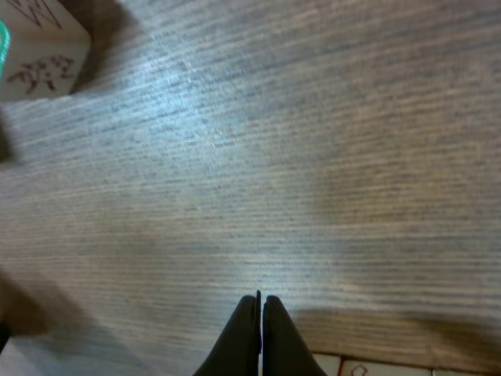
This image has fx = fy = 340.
left shift needed to align gripper with the cube located at (15,42)? Yes or no? Answer: yes
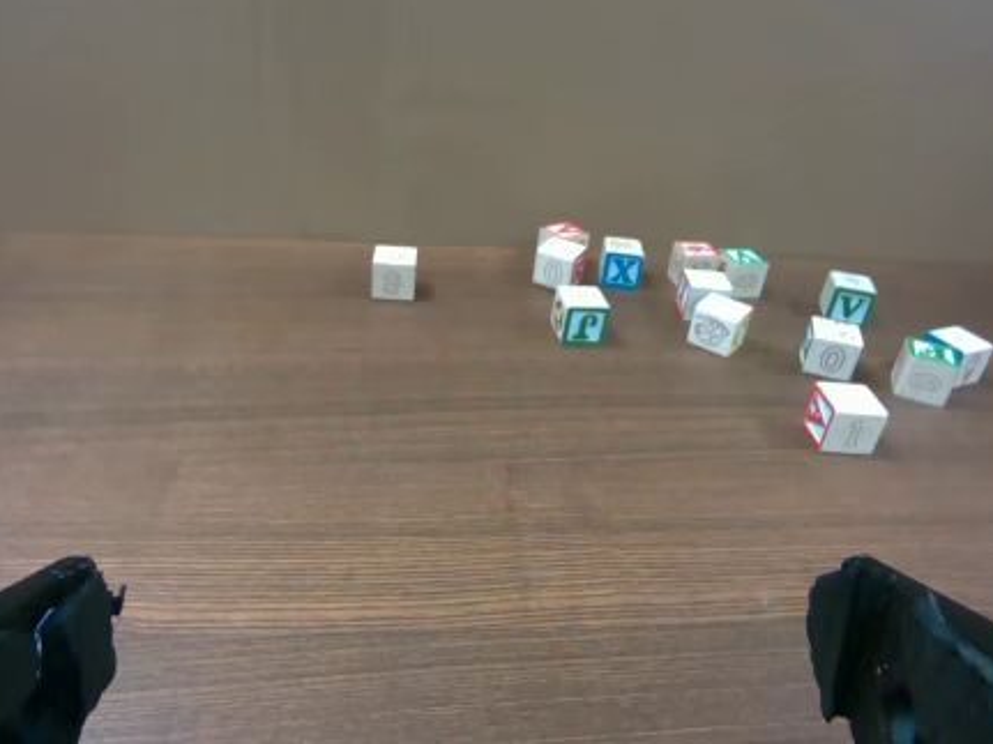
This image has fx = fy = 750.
left shift needed to align gripper with the cat cube located at (581,309)? Yes or no? Answer: no
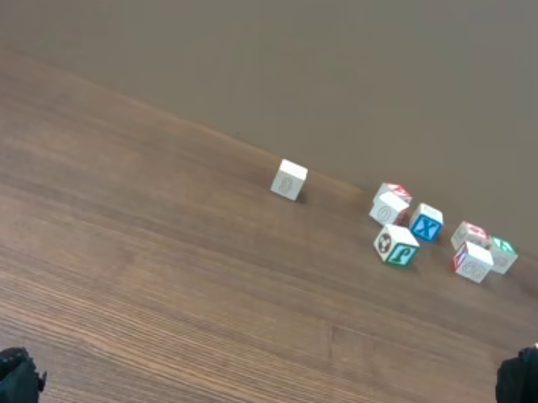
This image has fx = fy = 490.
left shift needed to align gripper with the cube located at (394,244)? Yes or no? Answer: no
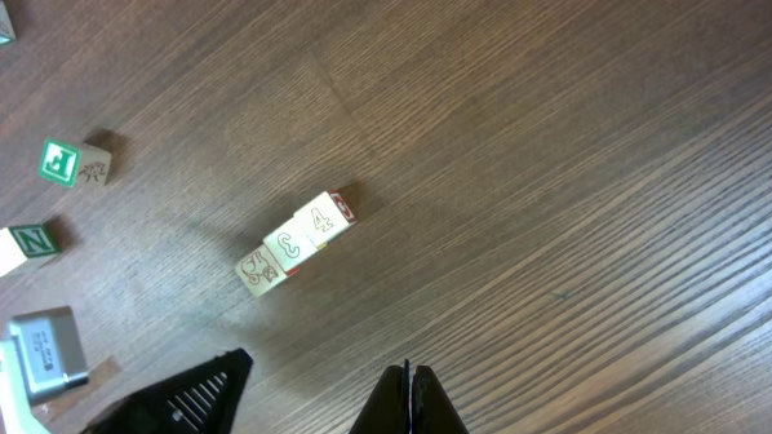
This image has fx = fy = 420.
left shift needed to align gripper with the cube located at (75,163)? Yes or no? Answer: yes
